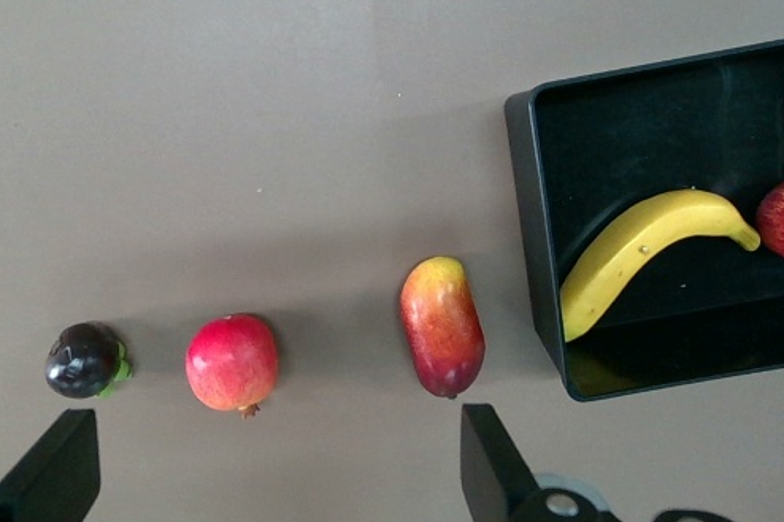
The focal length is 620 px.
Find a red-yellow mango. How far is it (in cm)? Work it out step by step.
Location: (443, 326)
Edge pixels: (424, 261), (460, 392)
Span in the image = sqrt((460 - 424)**2 + (392 - 261)**2) = 136 px
Actual span ~ 11.7 cm
Depth = focal length * actual span / span in the image = 620 * 11.7 / 136 = 53.3 cm
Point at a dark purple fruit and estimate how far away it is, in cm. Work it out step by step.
Location: (88, 359)
Edge pixels: (45, 369), (127, 351)
Span in the image = sqrt((127 - 45)**2 + (369 - 351)**2) = 84 px
Actual span ~ 6.8 cm
Depth = focal length * actual span / span in the image = 620 * 6.8 / 84 = 50.2 cm
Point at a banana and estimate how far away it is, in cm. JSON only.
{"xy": [643, 257], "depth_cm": 50.4}
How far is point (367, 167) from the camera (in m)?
0.534
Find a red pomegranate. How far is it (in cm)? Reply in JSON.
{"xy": [234, 362], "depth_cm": 50.1}
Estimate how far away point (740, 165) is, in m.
0.531
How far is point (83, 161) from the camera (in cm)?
53.7
